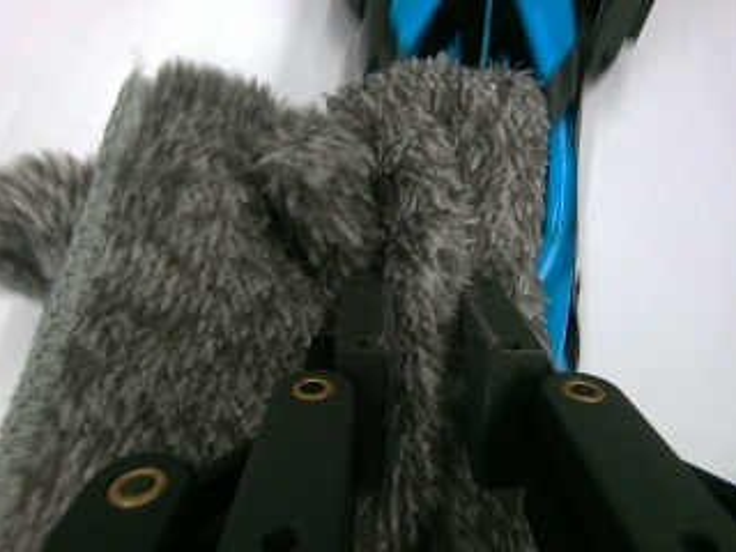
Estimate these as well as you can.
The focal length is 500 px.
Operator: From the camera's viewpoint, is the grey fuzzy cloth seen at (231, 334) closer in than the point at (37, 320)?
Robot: Yes
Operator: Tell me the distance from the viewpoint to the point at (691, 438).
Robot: Estimated at 14 centimetres.
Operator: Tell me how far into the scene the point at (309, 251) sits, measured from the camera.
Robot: I'd say 11 centimetres.
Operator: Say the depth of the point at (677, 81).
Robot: Approximately 17 centimetres.
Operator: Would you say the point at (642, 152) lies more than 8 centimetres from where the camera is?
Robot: Yes
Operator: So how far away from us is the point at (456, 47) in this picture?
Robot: I'd estimate 14 centimetres.
